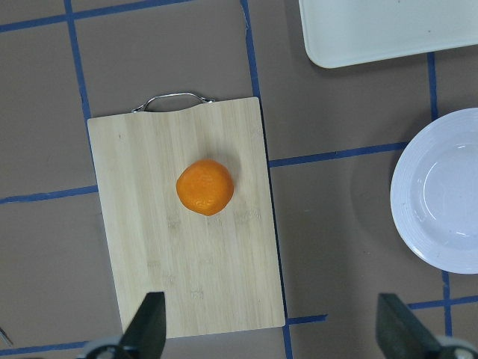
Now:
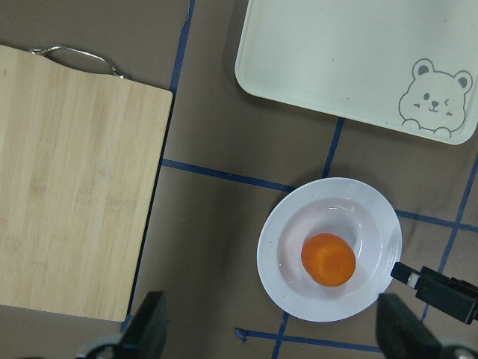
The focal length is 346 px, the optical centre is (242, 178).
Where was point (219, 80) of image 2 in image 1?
[294, 69]
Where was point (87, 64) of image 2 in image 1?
[179, 103]
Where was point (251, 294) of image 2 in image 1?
[401, 264]
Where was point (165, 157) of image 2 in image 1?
[270, 159]
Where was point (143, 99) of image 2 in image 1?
[235, 113]
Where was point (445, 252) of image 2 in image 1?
out of view
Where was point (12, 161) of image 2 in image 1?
[147, 208]
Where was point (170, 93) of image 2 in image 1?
[256, 98]
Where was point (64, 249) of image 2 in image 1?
[212, 271]
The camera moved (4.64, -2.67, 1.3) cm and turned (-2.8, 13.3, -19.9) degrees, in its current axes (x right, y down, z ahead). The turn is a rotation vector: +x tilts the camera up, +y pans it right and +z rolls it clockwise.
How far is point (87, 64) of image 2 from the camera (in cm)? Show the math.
In image 1: (179, 103)
Lens distortion: small
Without the rotation = (179, 103) rotated by (2.8, -13.3, 19.9) degrees = (127, 47)
Parallax in x = 127 − 87 = 40 px
Pixels from centre = 127 − 242 = -115 px
Depth = (focal length × move right − pixels from centre × move ahead) / parallax = (346 × 4.64 − (-115) × 1.3) / 40 = (1605.44 − (-149.5)) / 40 = 1754.94 / 40 = 43.9 cm
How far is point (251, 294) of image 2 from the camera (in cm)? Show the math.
In image 1: (401, 264)
Lens distortion: small
Without the rotation = (401, 264) rotated by (2.8, -13.3, 19.9) degrees = (280, 274)
Parallax in x = 280 − 251 = 29 px
Pixels from centre = 280 − 242 = 38 px
Depth = (focal length × move right − pixels from centre × move ahead) / parallax = (346 × 4.64 − 38 × 1.3) / 29 = (1605.44 − 49.4) / 29 = 1556.04 / 29 = 53.7 cm
